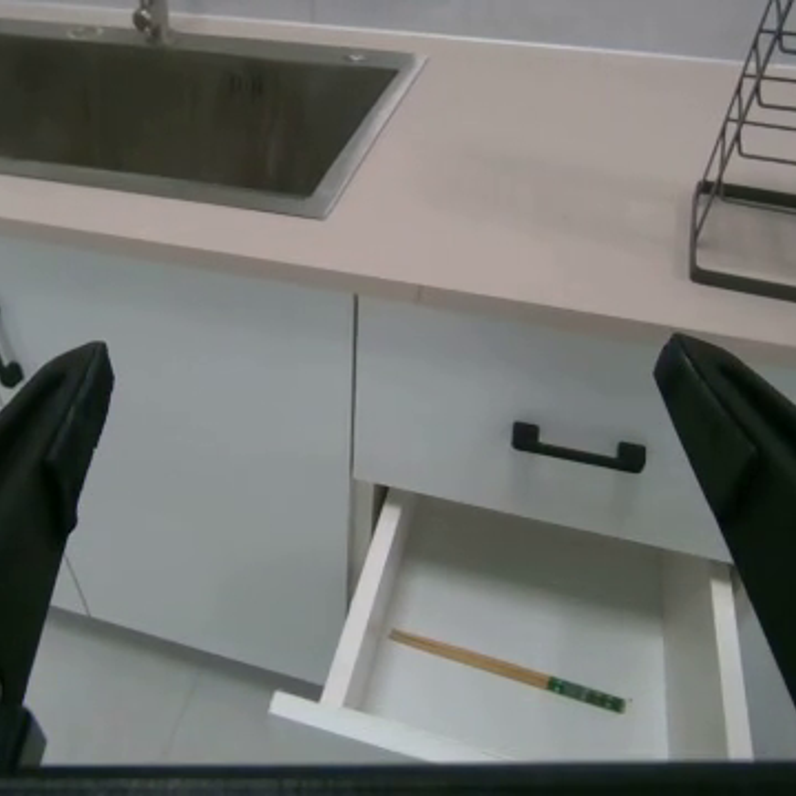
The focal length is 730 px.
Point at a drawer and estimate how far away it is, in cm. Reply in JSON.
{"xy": [598, 609], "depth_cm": 78.9}
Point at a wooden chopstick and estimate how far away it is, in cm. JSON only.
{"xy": [525, 675], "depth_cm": 73.6}
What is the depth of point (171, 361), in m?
0.651
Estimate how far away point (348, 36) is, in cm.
96.9
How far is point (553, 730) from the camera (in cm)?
69.8
